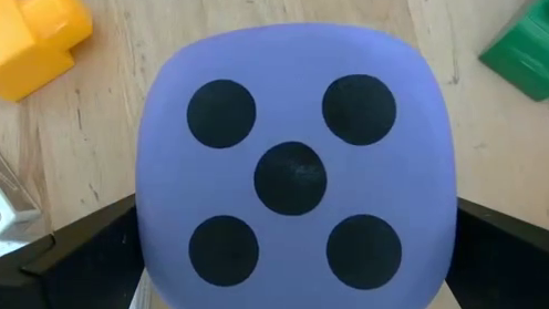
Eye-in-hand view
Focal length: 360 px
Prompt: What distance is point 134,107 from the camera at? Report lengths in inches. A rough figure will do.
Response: I'd estimate 7 inches.

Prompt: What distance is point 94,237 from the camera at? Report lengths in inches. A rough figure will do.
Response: I'd estimate 3 inches.

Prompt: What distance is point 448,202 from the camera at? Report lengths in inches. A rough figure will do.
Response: I'd estimate 3 inches.

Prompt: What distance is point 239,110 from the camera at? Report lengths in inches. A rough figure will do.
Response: I'd estimate 3 inches.

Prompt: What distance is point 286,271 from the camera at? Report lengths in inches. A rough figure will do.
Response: I'd estimate 3 inches.

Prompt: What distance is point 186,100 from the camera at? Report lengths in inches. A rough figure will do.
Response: I'd estimate 3 inches.

